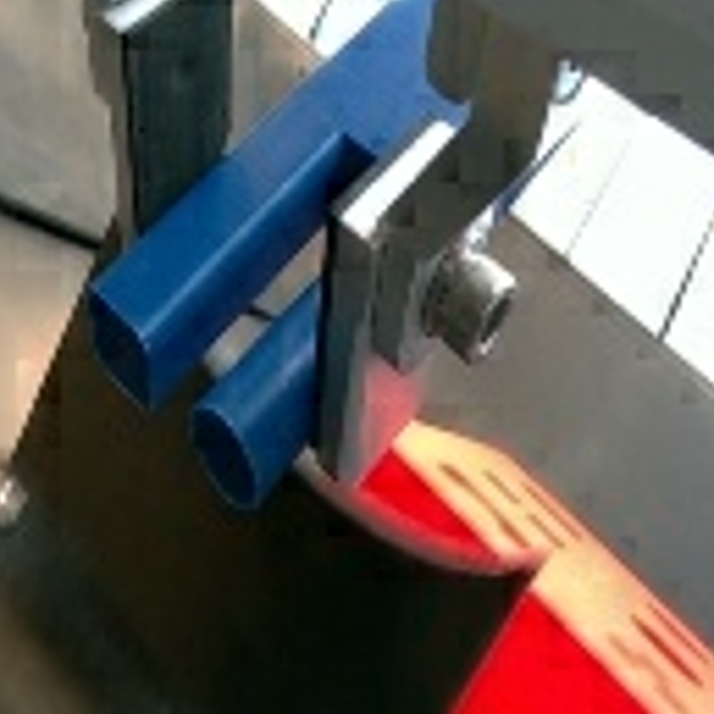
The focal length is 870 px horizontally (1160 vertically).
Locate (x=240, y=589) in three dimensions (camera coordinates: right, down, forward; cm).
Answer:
(-2.6, 4.0, 19.3)

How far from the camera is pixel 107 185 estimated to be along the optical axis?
483mm

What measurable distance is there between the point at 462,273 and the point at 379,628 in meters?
0.082

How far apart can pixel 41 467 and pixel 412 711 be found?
10.7cm

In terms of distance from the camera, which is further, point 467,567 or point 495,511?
point 495,511

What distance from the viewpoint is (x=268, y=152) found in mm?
152

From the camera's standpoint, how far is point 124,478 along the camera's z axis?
20.7 cm

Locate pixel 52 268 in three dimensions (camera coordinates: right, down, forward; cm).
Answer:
(-14.2, -3.2, 39.5)

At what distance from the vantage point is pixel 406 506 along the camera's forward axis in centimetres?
31.7

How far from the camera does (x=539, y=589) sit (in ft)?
0.987

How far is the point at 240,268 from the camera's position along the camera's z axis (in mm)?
143

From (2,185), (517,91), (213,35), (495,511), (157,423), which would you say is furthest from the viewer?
(2,185)

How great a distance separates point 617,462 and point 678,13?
1.766 feet

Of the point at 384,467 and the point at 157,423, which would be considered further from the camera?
the point at 384,467

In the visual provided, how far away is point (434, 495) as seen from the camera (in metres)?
0.314

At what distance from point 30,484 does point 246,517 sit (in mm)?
63

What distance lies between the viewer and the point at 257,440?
0.409 feet

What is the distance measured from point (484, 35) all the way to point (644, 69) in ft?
0.127

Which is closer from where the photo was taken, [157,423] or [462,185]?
[462,185]

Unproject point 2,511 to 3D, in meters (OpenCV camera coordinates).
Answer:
(-0.081, 0.026, 0.187)

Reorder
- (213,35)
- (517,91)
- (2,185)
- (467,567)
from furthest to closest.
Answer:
(2,185), (467,567), (213,35), (517,91)

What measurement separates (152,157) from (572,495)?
49.0 cm

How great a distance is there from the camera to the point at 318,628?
0.607 ft
